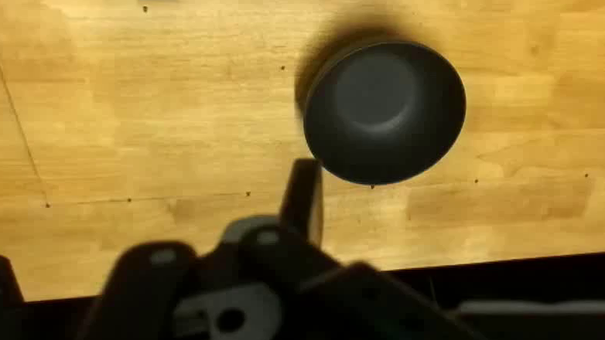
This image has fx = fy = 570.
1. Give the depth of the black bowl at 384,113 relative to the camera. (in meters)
It's about 0.529 m away.
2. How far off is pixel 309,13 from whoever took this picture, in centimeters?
Roughly 48.3 cm.
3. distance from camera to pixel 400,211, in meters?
I'd say 0.604 m.
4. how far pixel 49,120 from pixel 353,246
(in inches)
Best guess: 12.6 in.
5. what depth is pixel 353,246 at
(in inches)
It's 24.7 in away.
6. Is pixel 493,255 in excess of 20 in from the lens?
Yep.
